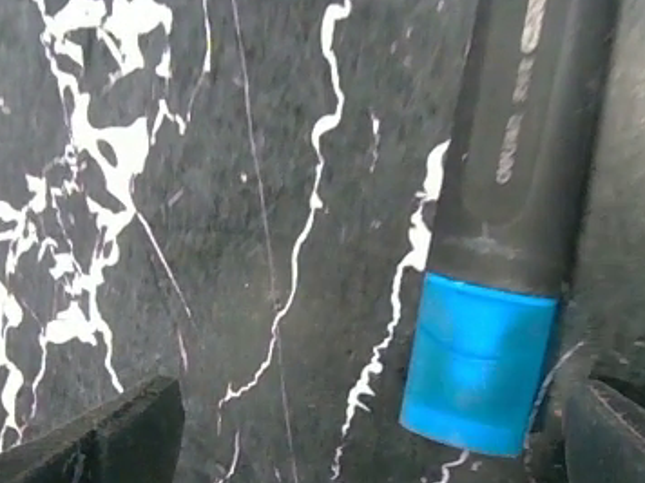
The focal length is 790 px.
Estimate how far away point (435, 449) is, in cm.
17.5
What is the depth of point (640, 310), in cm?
15.3
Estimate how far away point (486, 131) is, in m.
0.15
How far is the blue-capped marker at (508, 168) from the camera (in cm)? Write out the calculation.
Real size ≈ 2.7 cm
Edge pixels: (446, 157), (585, 183)
Size in the image = √((585 - 446)² + (183 - 157)²) = 141 px
Depth = focal length · real size / size in the image = 790 · 2.7 / 141 = 15.1 cm
